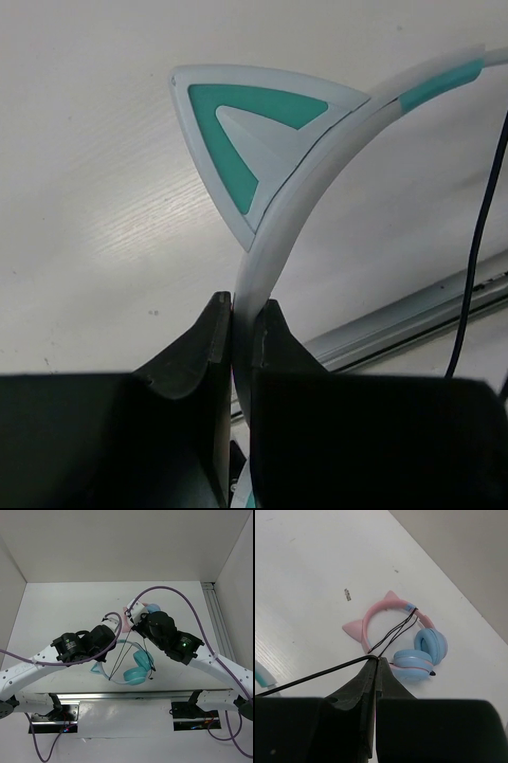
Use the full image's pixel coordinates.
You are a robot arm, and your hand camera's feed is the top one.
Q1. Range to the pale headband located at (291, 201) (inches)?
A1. 4.5 inches

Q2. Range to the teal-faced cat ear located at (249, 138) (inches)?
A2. 4.4 inches

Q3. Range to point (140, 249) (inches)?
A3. 14.4 inches

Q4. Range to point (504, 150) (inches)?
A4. 12.7 inches

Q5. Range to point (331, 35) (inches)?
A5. 12.6 inches

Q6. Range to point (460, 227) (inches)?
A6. 13.2 inches

